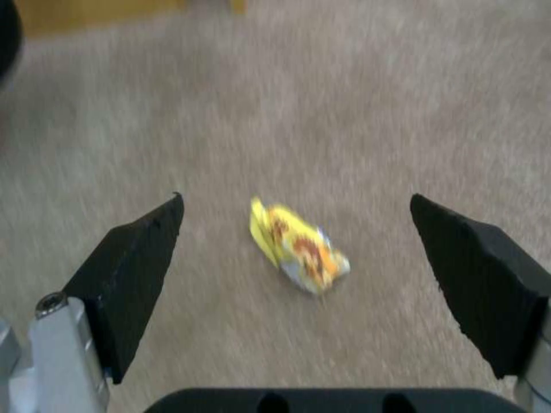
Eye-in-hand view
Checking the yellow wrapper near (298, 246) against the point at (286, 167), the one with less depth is the yellow wrapper near (298, 246).
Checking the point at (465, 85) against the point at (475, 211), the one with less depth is the point at (475, 211).
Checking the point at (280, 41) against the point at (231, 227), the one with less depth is the point at (231, 227).
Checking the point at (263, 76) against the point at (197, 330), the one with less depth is the point at (197, 330).
